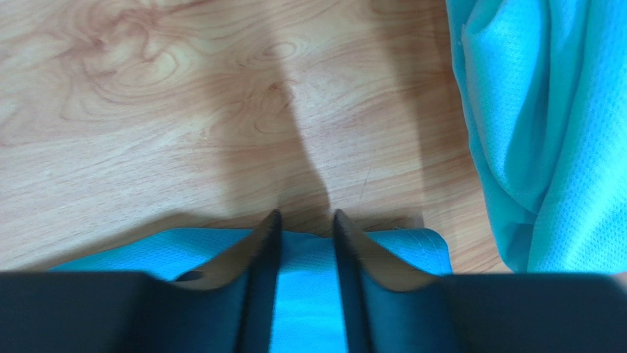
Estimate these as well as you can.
what is distance of the spot at pixel (14, 121) to the camera
Measure in metres. Format: JSON

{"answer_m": 0.113}

Tell me which of the spot at pixel (396, 273) and the spot at pixel (45, 258) sits nearer to the lens. Format: JSON

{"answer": "spot at pixel (396, 273)"}

How far into the scene is the spot at pixel (26, 200), counting from the camera, in metres? Format: JSON

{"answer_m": 0.124}

How much farther from the camera is the spot at pixel (500, 233) than the spot at pixel (119, 21), in metres? Format: JSON

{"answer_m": 0.028}

I need the actual distance from the spot at pixel (45, 258) to the spot at pixel (26, 200), not the on-screen one. Measure in metres. Format: JSON

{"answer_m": 0.028}

